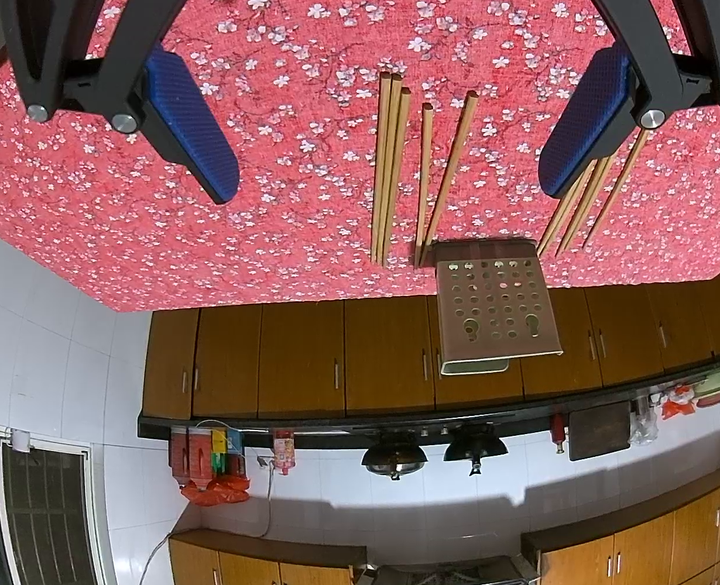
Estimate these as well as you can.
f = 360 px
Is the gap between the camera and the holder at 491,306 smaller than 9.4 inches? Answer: No
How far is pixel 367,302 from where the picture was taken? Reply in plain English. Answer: Around 66.3 inches.
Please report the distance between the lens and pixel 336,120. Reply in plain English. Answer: It's about 10.1 inches away.
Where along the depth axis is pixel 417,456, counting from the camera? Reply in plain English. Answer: 63.1 inches.
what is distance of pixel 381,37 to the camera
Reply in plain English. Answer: 7.4 inches.
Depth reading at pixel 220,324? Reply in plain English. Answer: It's about 70.3 inches away.
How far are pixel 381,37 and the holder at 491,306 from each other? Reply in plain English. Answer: Close to 11.6 inches.
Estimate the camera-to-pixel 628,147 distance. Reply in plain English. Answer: Close to 9.7 inches.
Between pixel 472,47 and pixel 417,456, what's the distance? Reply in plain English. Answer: roughly 67.5 inches
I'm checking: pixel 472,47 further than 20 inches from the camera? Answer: No
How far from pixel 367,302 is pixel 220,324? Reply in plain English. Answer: Straight line: 30.5 inches.
